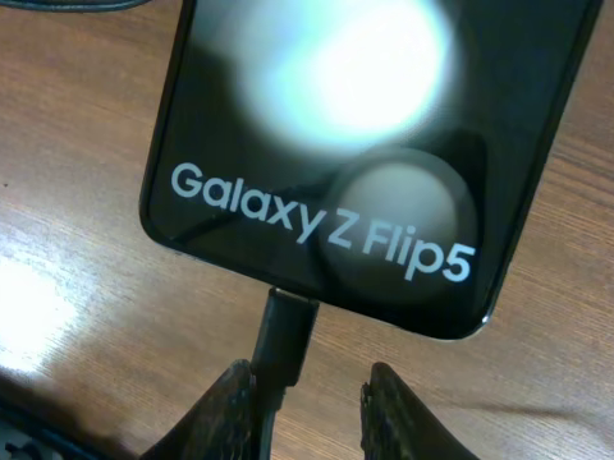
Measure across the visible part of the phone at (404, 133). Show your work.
Real size ≈ 7.0 cm
Opposite edges: (171, 57), (538, 177)
Apparent size = √((538 − 171)² + (177 − 57)²) = 386 px
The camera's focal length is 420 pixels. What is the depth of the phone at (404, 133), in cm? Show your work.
Distance = focal length × real size / apparent size = 420 × 7.0 / 386 = 7.6 cm
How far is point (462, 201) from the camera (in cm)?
7.1
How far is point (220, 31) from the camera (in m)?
0.077
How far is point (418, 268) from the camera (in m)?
0.074
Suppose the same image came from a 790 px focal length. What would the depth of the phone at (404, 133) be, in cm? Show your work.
Distance = focal length × real size / apparent size = 790 × 7.0 / 386 = 14.3 cm
